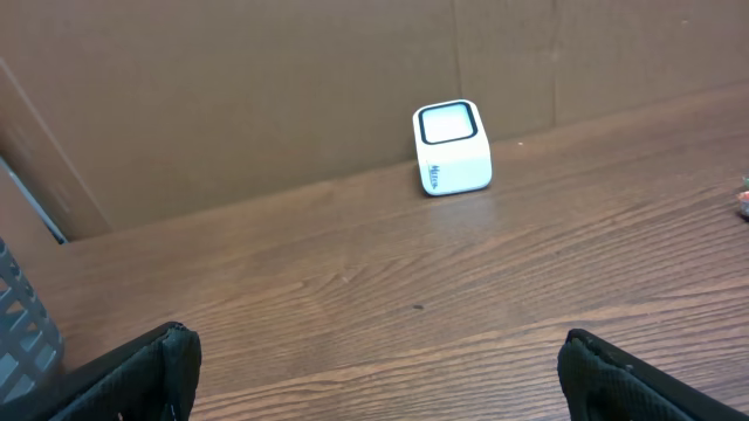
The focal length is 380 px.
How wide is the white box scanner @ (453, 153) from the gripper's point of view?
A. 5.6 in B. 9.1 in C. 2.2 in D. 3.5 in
D.
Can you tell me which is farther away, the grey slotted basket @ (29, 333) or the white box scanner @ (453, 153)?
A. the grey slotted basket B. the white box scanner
B.
